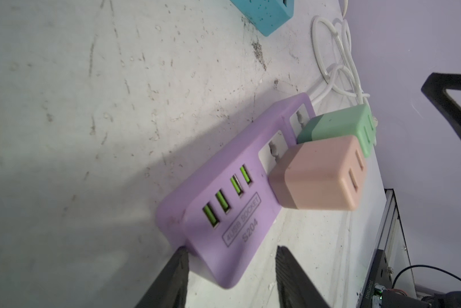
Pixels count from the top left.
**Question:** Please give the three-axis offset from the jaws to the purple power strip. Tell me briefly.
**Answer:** Head 0.5cm to the left, 0.3cm up and 0.5cm forward.

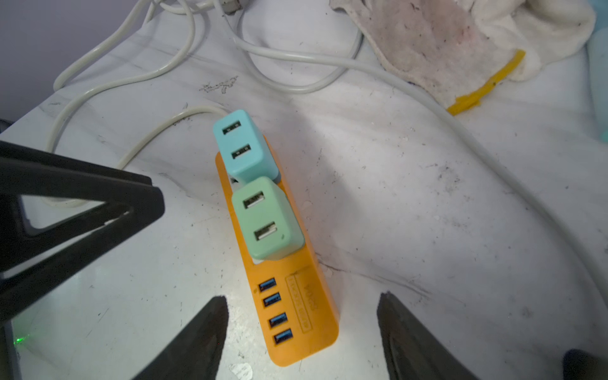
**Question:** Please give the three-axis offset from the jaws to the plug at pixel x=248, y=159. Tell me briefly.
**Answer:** Head 2.9cm to the left, 4.1cm up and 6.1cm forward.

